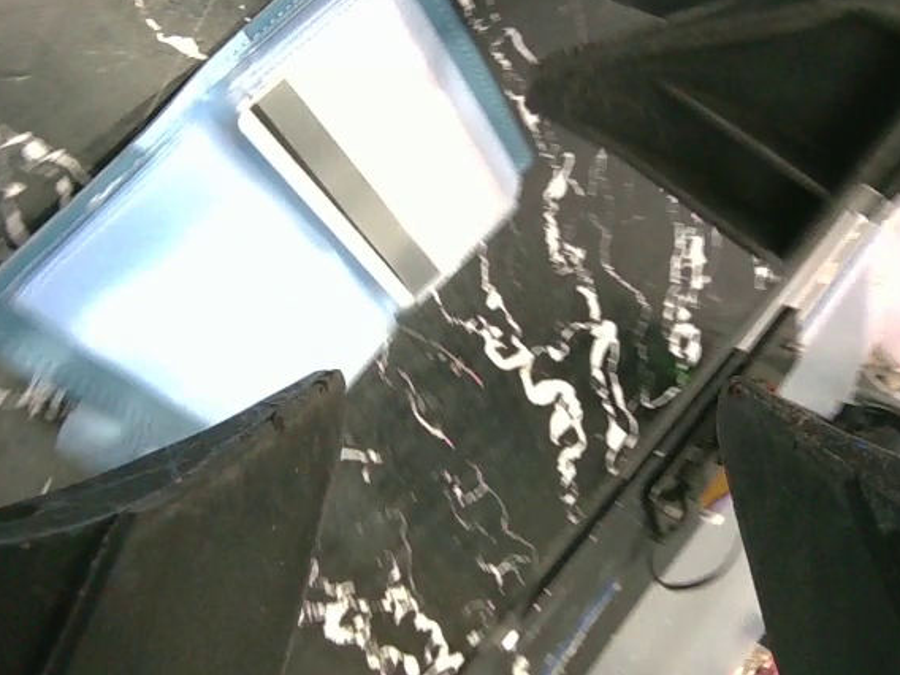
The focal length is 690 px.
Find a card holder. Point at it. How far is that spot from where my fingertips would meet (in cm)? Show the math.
Where the fingertips would meet: pixel (528, 384), depth ≈ 14.9 cm
Card holder: pixel (311, 186), depth ≈ 19.8 cm
Forward = object depth − fingertip depth = 19.8 − 14.9 = 4.9 cm
Right of the fingertips ≈ -6.3 cm
Down from the fingertips ≈ -5.1 cm
Straight-line distance = √(forward² + right² + down²) = √(4.9² + (-6.3)² + (-5.1)²) = 9.5 cm
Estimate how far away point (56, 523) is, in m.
0.07
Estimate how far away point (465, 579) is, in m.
0.35
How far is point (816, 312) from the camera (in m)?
0.59
